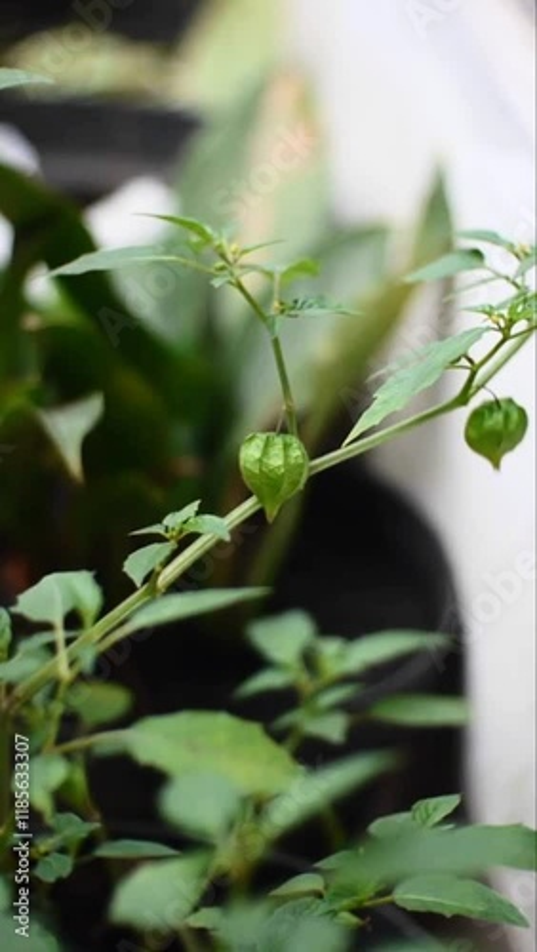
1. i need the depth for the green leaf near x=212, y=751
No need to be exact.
51 centimeters
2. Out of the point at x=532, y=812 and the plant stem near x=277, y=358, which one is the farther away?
the point at x=532, y=812
